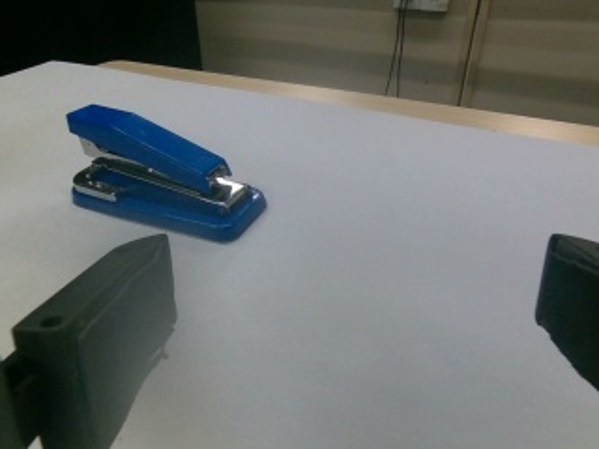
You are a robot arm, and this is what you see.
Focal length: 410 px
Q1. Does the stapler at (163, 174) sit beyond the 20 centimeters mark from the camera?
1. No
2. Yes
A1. 2.

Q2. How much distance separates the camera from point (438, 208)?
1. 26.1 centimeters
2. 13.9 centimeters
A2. 1.

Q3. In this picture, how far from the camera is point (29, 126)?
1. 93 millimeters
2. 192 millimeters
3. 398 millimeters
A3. 3.

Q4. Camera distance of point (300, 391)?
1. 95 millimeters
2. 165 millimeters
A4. 2.

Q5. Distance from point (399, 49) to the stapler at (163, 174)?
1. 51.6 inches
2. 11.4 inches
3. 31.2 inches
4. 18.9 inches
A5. 1.

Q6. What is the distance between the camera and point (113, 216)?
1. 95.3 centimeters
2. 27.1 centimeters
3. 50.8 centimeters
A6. 2.

